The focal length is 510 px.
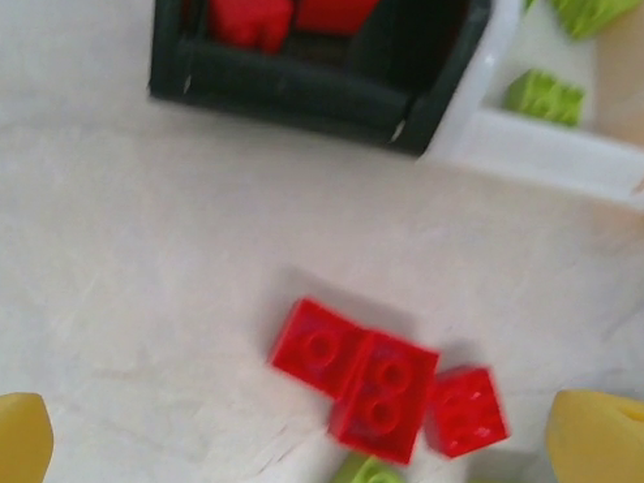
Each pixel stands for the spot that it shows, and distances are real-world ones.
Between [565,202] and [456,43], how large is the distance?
4.94 inches

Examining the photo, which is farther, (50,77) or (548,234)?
(548,234)

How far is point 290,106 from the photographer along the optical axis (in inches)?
8.26

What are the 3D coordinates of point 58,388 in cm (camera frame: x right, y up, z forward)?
(-10.6, -5.9, 20.0)

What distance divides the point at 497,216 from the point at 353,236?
0.254 ft

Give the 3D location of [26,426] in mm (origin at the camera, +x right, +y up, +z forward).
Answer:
(-50, -32, 85)

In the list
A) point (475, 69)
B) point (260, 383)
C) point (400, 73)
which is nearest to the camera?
point (475, 69)

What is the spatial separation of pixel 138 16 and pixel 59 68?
0.04 m

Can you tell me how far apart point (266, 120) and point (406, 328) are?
0.11m

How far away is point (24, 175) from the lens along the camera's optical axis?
210 millimetres

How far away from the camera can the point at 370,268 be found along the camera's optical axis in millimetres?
242

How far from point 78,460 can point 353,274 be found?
0.454ft

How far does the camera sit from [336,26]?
0.796 feet

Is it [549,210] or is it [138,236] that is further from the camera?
[549,210]

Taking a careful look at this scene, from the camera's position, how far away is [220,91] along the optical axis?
0.667 feet

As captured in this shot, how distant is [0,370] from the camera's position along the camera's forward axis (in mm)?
196

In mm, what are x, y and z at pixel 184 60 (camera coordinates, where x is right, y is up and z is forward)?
(-53, 70, 191)

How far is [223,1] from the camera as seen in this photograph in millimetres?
209

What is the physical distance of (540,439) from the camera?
0.25 metres

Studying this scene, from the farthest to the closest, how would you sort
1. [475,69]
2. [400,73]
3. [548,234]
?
[548,234], [400,73], [475,69]

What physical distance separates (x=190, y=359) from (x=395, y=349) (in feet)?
0.28

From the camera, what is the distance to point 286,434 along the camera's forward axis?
0.22 m

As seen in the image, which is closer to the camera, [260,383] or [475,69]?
[475,69]
